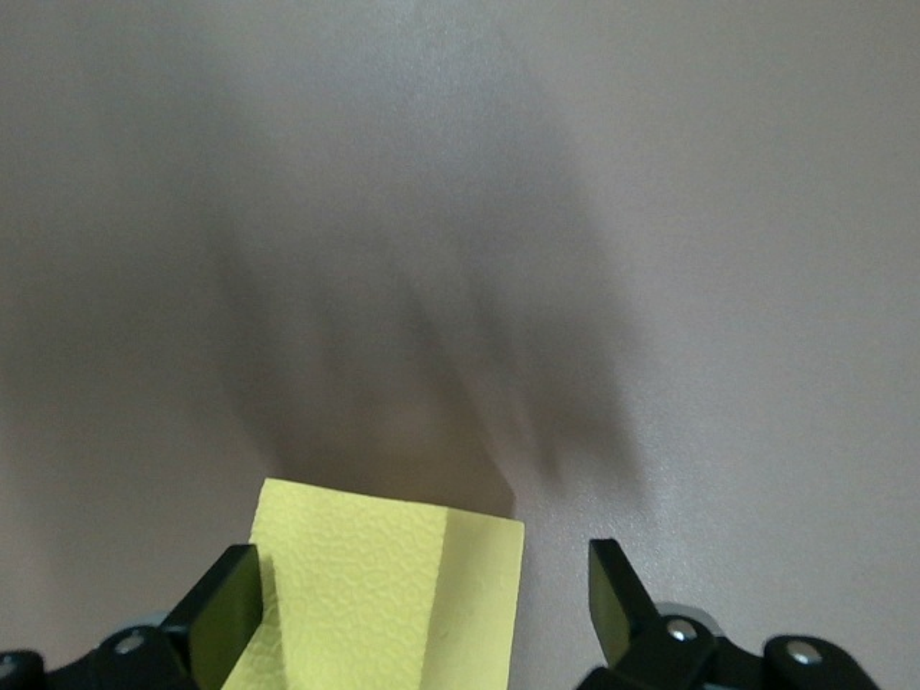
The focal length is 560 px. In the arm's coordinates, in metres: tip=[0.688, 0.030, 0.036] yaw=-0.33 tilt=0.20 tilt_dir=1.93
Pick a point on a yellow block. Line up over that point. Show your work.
Yellow block: pixel (383, 598)
Going straight down, the gripper lands at: (427, 549)
Error right in the picture: about -0.008 m
Error up in the picture: about -0.006 m
Picture right, in the arm's axes = (cos(yaw), sin(yaw)) = (cos(-0.33), sin(-0.33)) = (0.946, -0.324)
Picture up, in the arm's axes = (-sin(yaw), cos(yaw)) = (0.324, 0.946)
Move = error right * picture right + error up * picture up = -0.008 * (0.946, -0.324) + (-0.006) * (0.324, 0.946) = (-0.010, -0.003) m
Target = tip + move = (0.688, 0.030) + (-0.010, -0.003) = (0.678, 0.027) m
Length of the move = sqrt((-0.010)^2 + (-0.003)^2) = 0.010 m
Lined up already (within 0.02 m)? 0.010 < 0.02, so yes
